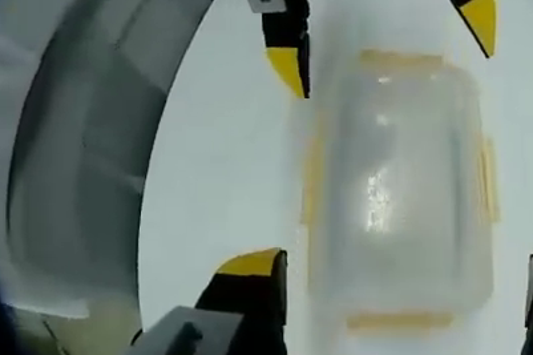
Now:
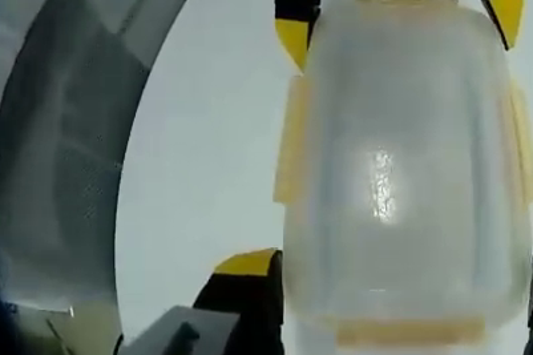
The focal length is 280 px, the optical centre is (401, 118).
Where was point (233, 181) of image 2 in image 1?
[251, 195]
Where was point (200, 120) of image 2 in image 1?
[218, 142]
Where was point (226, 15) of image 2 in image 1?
[236, 44]
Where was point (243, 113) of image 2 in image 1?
[258, 137]
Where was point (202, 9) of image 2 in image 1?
[212, 36]
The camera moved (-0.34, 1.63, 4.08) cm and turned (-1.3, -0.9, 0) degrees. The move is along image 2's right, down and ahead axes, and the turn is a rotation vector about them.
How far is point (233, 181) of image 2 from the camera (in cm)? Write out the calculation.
Match in image 1: (251, 195)
Lens distortion: too large to triangulate
Estimated depth: about 17.9 cm
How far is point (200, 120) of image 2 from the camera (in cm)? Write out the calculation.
Match in image 1: (218, 142)
Lens distortion: too large to triangulate
Estimated depth: about 19.6 cm
